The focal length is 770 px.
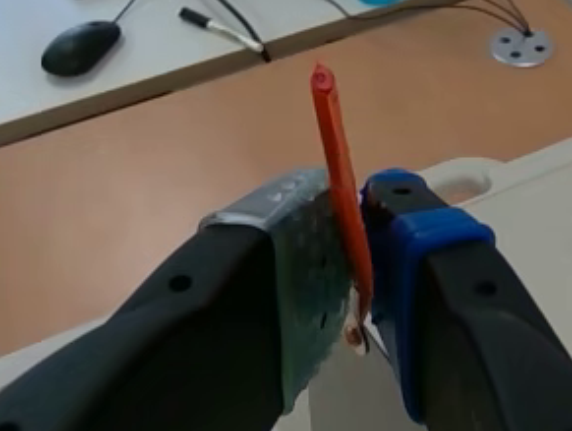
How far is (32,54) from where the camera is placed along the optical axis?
967mm

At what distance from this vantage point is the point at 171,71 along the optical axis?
90.1 cm

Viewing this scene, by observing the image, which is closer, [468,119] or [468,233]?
[468,233]

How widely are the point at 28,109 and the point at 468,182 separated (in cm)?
60.1

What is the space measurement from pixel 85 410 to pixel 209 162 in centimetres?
73.6

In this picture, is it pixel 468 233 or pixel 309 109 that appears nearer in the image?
pixel 468 233

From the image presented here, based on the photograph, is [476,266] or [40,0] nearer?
[476,266]

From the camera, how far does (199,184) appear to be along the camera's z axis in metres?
0.786

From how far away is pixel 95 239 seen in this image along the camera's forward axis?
0.760 meters

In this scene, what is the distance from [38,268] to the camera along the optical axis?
0.747 m

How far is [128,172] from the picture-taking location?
2.669 feet

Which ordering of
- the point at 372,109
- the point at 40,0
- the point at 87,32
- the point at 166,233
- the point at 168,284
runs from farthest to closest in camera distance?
1. the point at 40,0
2. the point at 87,32
3. the point at 372,109
4. the point at 166,233
5. the point at 168,284

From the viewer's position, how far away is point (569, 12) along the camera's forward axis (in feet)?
2.879

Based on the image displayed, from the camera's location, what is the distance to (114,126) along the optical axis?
0.864 m

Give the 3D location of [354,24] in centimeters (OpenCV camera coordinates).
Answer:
(8.3, -23.1, 92.5)

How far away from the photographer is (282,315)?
0.355 feet

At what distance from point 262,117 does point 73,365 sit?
2.526 ft

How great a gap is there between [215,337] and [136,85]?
2.750ft

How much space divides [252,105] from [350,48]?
141 millimetres

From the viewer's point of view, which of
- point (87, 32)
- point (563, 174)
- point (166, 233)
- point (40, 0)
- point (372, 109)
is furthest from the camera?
point (40, 0)

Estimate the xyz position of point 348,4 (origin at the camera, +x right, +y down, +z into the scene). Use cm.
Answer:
(7.7, -25.9, 93.8)

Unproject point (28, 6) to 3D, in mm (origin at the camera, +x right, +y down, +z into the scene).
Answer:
(-325, -268, 1044)
